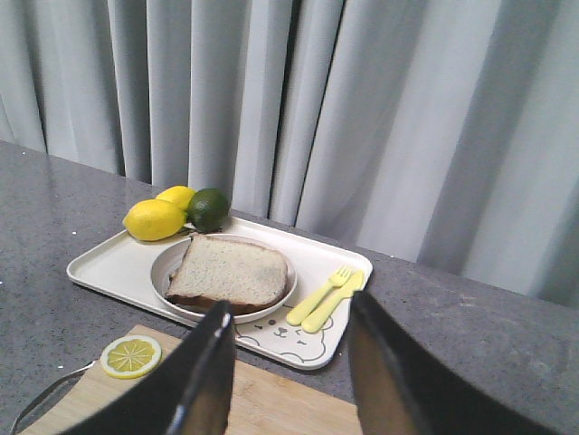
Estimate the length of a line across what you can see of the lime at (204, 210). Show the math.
Real span ≈ 6.3 cm
Edges: (188, 210), (228, 210)
Span in pixels = 228 − 188 = 40 px
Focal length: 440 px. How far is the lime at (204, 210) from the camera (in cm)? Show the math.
Depth = focal length × real span / span in pixels = 440 × 6.3 / 40 = 69.3 cm
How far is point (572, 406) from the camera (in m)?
0.490
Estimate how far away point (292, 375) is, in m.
0.483
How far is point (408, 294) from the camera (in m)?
0.650
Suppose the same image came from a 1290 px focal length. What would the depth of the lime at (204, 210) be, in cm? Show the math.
Depth = focal length × real span / span in pixels = 1290 × 6.3 / 40 = 203.2 cm
